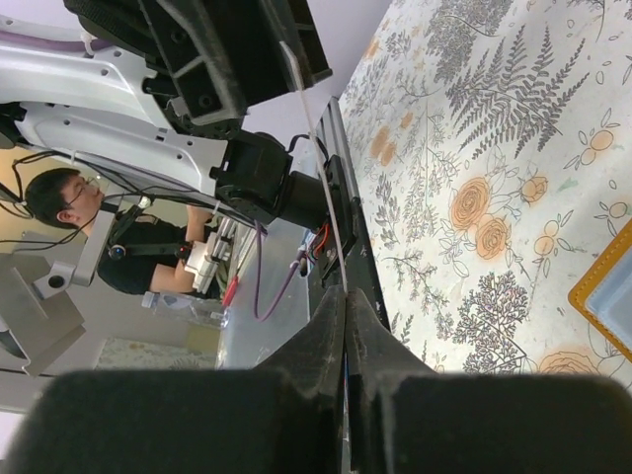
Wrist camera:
1. Need depth of the spot at (269, 335) from the camera. Round it.
From the viewpoint of this photo, the spot at (269, 335) is 25 inches away.
2. Of the spot at (254, 357) and the spot at (589, 63), which one is farther from the camera?
Comparing how far the spot at (589, 63) and the spot at (254, 357) are from the camera, the farther is the spot at (254, 357).
3. is the camera less than 50 inches away from the spot at (202, 312)
Yep
4. For this image, determine the depth of the spot at (450, 216). Round it.
The camera sees the spot at (450, 216) at a depth of 12 inches.
